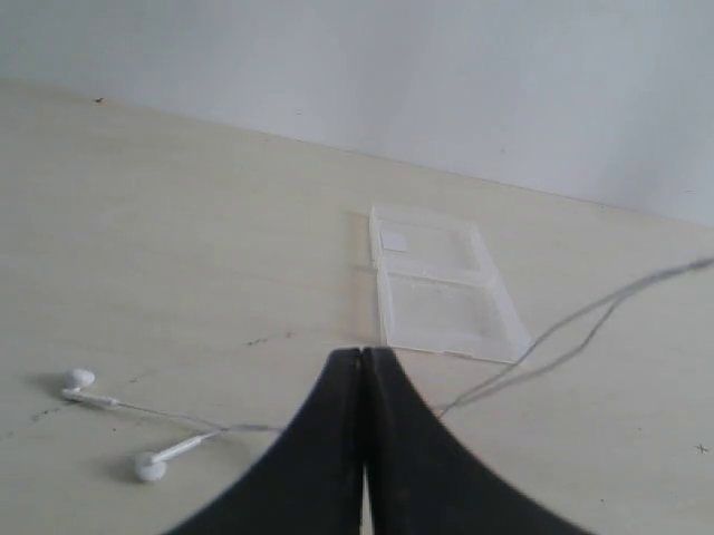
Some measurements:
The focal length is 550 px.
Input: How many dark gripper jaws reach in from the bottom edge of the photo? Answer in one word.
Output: Two
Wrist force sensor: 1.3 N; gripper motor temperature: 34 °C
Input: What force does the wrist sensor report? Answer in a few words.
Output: 1.3 N
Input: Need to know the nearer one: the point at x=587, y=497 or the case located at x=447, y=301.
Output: The point at x=587, y=497 is in front.
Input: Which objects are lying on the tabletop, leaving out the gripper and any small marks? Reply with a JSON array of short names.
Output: ["white wired earbuds", "clear two-compartment case"]
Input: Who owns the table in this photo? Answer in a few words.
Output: Can't tell from the photo.
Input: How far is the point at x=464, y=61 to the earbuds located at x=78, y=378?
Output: About 49.6 centimeters, straight-line.
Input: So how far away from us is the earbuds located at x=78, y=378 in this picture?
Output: Looks like 32.1 centimeters.
